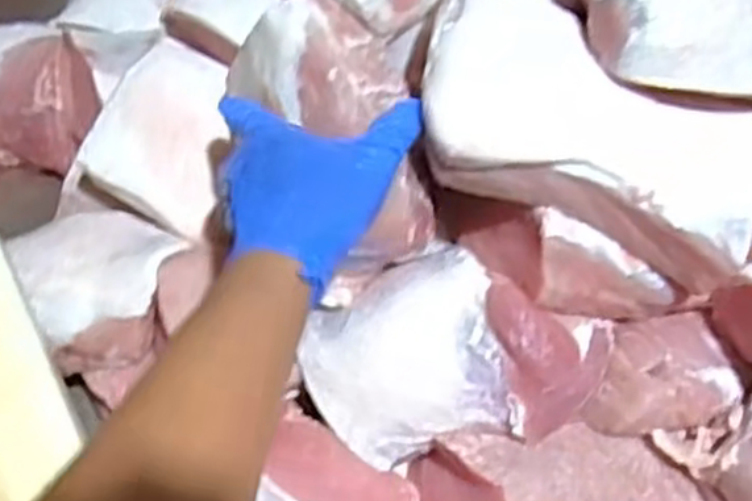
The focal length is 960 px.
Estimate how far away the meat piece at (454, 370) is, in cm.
56.5
